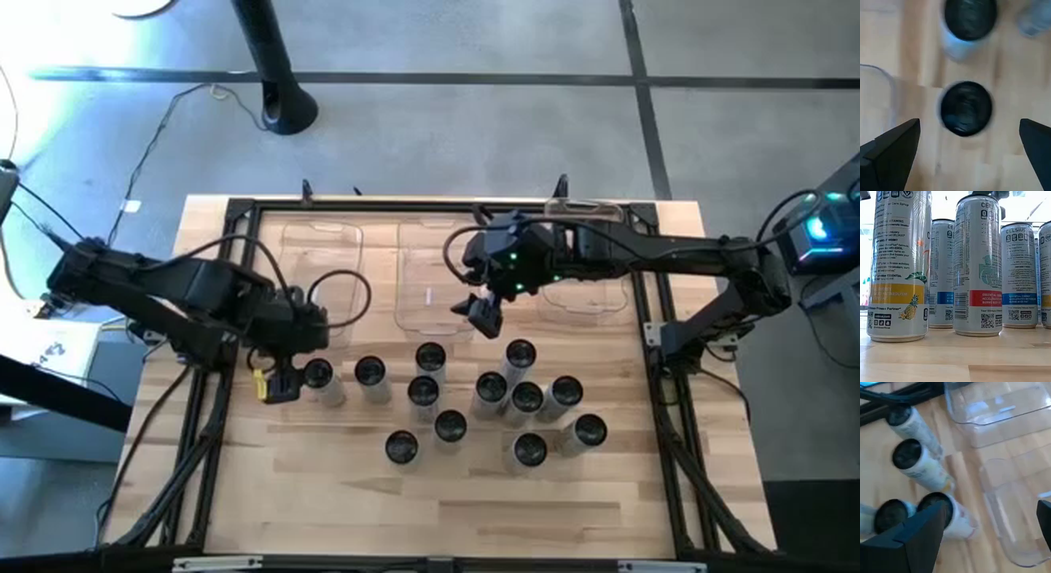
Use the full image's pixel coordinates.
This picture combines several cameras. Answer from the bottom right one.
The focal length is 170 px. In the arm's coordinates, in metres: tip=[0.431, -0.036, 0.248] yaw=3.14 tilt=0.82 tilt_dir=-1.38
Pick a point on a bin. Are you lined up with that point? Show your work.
Bin: pixel (1021, 509)
Spot straight below the gripper: (1009, 540)
Offset right in the image ≈ 0.030 m
Offset up in the image ≈ 0.059 m
Image right, in the arm's axes = (cos(yaw), sin(yaw)) = (cos(3.14), sin(3.14)) = (-1.000, 0.002)
Image up, in the arm's axes = (-sin(yaw), cos(yaw)) = (-0.002, -1.000)
Move = offset right * image right + offset up * image up = 0.030 * (-1.000, 0.002) + 0.059 * (-0.002, -1.000) = (-0.030, -0.059) m
Goal = tip + move = (0.431, -0.036) + (-0.030, -0.059) = (0.401, -0.095) m
Length of the move = sqrt((-0.030)^2 + (-0.059)^2) = 0.066 m
Lined up (within 0.02 m)? 0.066 >= 0.02, so no
